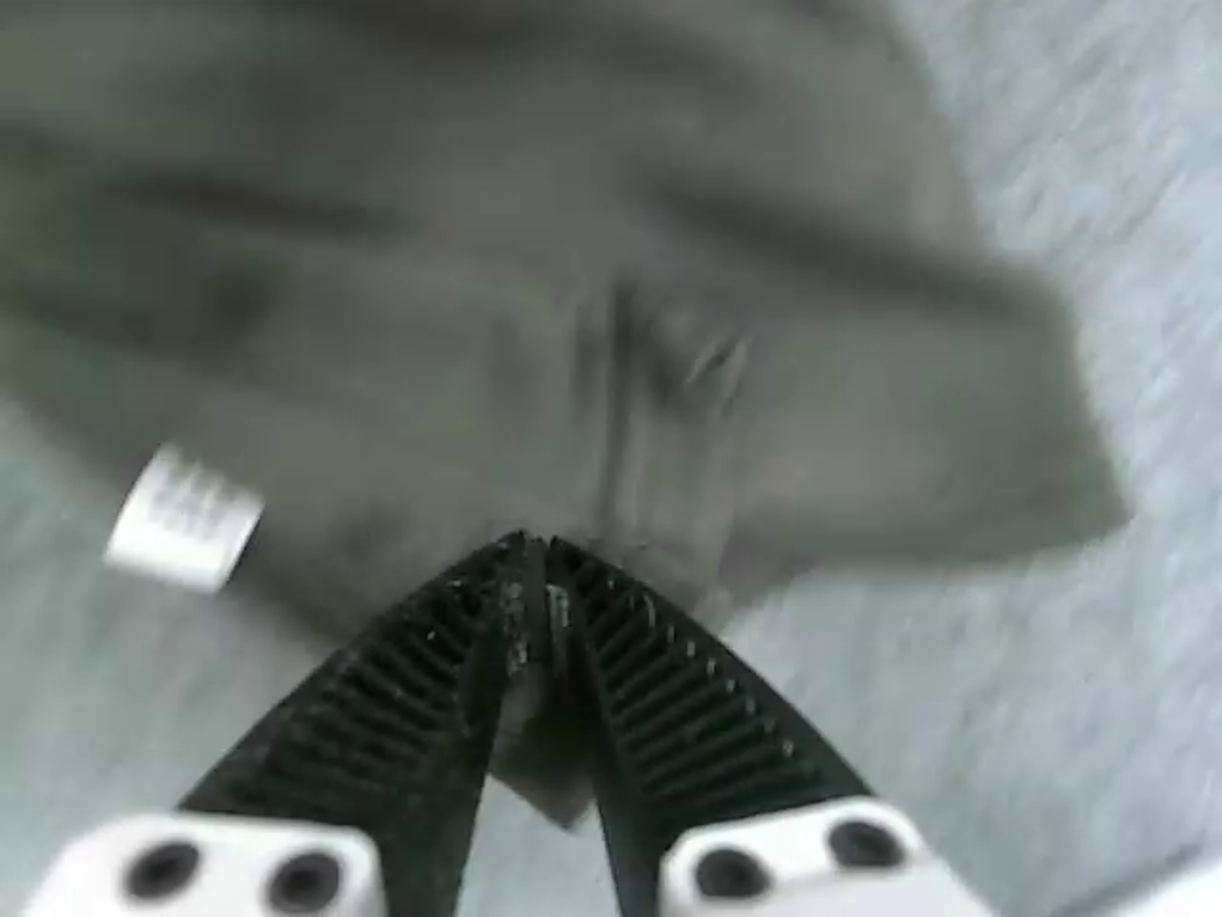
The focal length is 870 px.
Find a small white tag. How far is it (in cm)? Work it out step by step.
Pixel: (184, 518)
Endpoints: (126, 498), (241, 555)
Apparent size = √((241 - 126)² + (555 - 498)²) = 128 px
Actual size ≈ 2.3 cm
Distance = focal length × actual size / apparent size = 870 × 2.3 / 128 = 15.6 cm
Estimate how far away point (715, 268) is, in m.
0.149
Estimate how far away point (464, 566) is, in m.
0.129
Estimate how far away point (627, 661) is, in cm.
10.8
